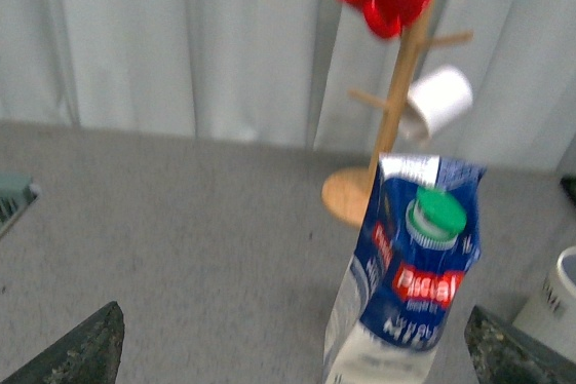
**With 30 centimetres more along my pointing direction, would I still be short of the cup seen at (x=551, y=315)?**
No.

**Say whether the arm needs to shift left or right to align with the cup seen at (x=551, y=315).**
Right.

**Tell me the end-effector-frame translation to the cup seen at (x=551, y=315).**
24.7 centimetres right, then 16.0 centimetres down, then 19.2 centimetres forward.

